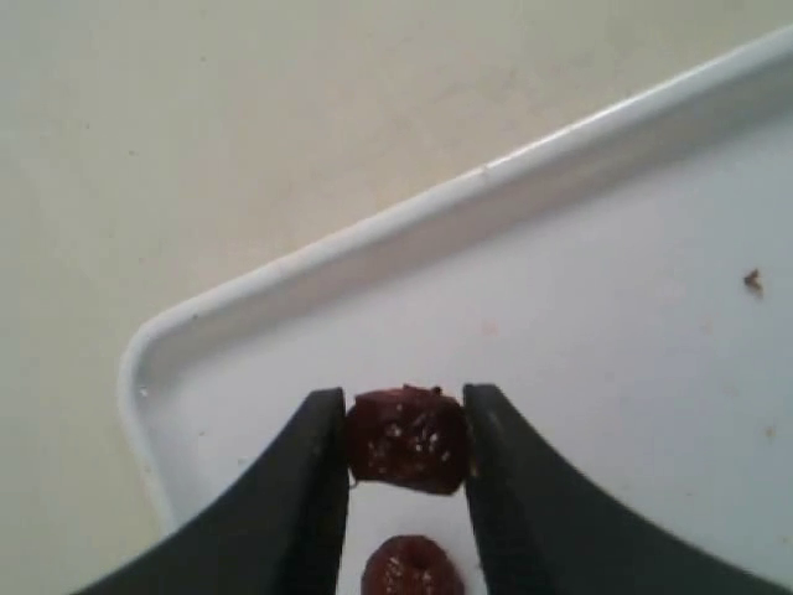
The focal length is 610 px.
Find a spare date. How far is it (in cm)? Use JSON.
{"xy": [413, 568], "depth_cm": 17.1}
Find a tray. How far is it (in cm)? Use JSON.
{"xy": [373, 243], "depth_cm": 18.4}
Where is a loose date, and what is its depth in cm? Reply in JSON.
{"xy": [405, 443], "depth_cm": 11.2}
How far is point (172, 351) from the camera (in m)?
0.208
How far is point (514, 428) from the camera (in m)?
0.096
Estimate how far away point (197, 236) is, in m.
0.207
